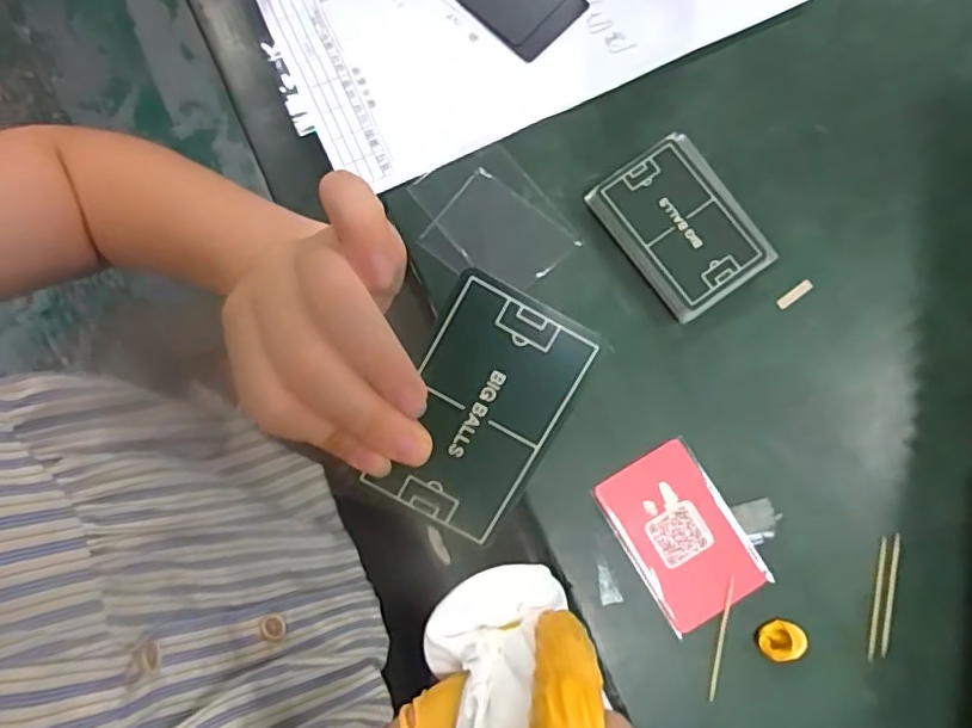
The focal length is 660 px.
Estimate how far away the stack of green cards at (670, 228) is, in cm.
36.3
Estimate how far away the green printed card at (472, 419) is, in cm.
22.0
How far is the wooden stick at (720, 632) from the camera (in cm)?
33.8
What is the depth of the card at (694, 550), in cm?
34.6
